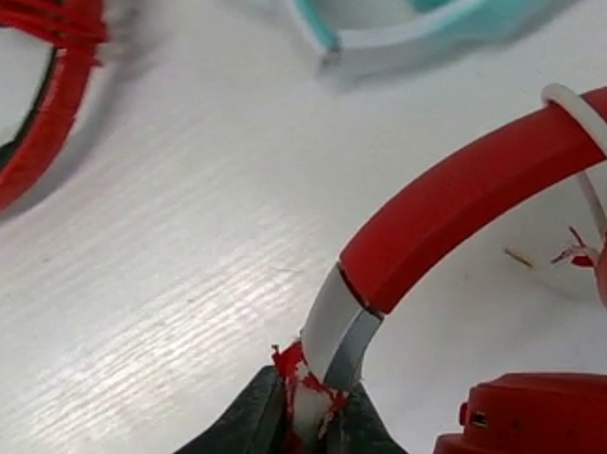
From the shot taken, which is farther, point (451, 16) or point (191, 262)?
point (191, 262)

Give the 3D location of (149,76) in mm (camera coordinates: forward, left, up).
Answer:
(323, 64, 63)

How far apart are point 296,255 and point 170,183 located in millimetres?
61

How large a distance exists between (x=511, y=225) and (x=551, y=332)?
0.05 meters

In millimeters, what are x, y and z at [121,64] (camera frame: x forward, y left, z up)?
(324, 76, 67)

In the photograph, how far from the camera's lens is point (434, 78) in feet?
1.03

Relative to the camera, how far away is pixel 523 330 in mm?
304

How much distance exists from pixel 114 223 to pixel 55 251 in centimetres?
2.8

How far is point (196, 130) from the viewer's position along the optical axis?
1.050ft

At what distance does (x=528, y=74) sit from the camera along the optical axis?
12.21 inches

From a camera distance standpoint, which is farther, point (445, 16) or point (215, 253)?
point (215, 253)

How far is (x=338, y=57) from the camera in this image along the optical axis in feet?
0.85

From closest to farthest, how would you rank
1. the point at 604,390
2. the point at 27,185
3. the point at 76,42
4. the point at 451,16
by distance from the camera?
1. the point at 604,390
2. the point at 451,16
3. the point at 76,42
4. the point at 27,185

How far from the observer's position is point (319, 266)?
1.025 feet

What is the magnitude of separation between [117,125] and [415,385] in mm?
167

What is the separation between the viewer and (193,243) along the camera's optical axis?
317mm

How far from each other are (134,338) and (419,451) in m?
0.13

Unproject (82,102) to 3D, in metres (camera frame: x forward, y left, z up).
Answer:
(0.324, 0.093, 0.052)

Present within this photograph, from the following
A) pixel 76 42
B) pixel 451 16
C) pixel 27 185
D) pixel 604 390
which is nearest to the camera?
pixel 604 390

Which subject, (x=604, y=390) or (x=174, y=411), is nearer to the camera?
(x=604, y=390)

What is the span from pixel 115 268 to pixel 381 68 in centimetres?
13.9

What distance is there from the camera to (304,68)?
1.043 ft

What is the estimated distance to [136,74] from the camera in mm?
323
